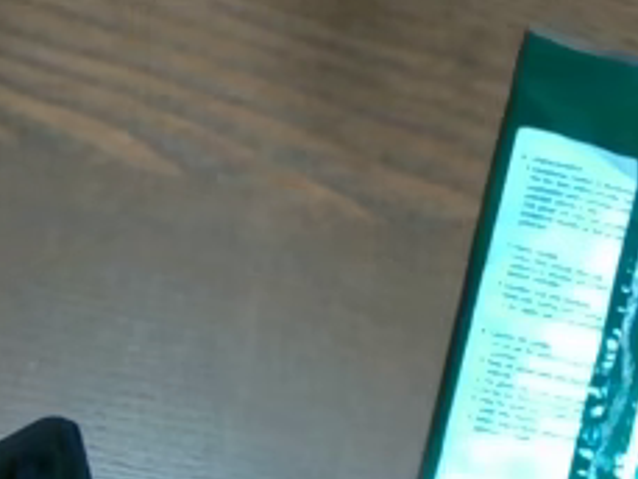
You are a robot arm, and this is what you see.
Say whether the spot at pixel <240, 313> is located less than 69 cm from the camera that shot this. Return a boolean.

True

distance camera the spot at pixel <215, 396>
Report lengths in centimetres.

35

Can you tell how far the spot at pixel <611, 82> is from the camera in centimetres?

36

